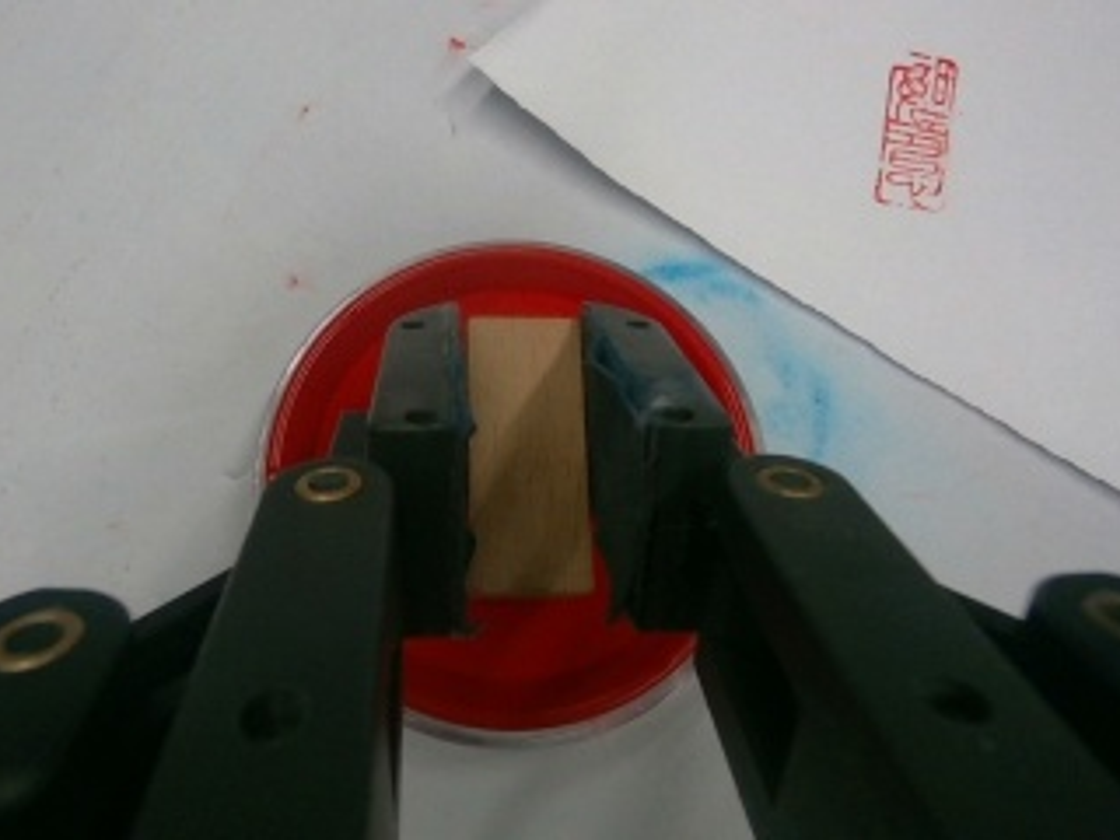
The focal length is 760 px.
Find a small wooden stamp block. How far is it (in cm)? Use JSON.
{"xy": [526, 460], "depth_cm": 9.8}
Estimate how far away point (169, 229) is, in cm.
14.3
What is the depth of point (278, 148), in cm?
14.7
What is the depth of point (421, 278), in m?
0.123
